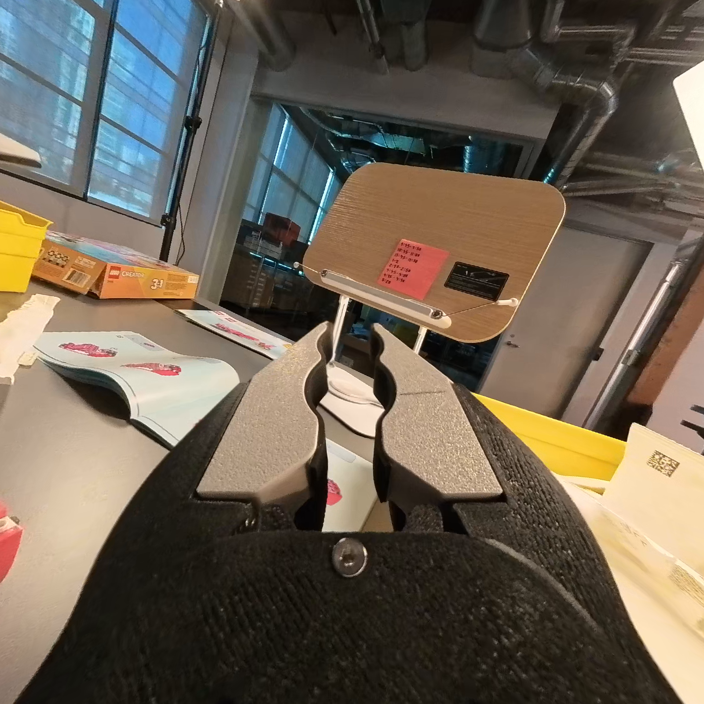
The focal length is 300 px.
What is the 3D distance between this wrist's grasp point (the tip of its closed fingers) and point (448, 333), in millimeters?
257

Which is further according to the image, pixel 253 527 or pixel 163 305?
pixel 163 305

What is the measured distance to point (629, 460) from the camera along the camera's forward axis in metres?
0.18

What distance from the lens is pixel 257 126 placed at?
3.33 meters

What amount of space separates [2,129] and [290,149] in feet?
10.74

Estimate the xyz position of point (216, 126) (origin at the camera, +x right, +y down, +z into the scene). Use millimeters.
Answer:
(-1450, -2422, 3170)

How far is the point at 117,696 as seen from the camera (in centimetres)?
3.7

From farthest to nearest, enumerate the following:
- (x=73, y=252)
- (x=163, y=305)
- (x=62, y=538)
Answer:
(x=163, y=305), (x=73, y=252), (x=62, y=538)

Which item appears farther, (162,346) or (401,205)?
(401,205)

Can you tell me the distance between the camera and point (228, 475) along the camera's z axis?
0.07 meters

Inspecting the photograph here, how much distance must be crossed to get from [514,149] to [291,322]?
3.52 metres

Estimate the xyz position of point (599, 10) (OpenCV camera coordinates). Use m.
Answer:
(1.601, -2.209, 1.912)

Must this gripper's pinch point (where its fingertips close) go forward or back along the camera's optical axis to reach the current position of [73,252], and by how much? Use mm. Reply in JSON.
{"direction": "forward", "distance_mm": 304}

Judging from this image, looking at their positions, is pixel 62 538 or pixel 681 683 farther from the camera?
pixel 62 538

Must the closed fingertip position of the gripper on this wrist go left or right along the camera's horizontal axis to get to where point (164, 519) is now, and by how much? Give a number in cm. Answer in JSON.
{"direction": "left", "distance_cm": 3.7}

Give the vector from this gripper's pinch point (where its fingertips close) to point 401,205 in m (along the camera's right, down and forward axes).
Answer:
(0.078, -0.215, 0.309)

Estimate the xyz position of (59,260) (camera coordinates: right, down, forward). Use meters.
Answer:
(-0.448, -0.140, 0.453)

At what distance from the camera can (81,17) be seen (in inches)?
86.09

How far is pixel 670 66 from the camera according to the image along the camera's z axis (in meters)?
2.06

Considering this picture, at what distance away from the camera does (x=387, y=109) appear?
2.69 metres

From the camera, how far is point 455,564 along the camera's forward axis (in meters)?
0.05

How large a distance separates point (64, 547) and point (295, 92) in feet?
13.00

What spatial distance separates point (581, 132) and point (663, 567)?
10.704ft

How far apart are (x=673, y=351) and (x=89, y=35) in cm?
493.5

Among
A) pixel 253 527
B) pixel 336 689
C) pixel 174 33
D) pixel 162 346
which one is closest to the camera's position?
pixel 336 689

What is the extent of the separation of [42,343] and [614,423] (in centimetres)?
306.2

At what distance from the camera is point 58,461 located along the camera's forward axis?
0.18 meters
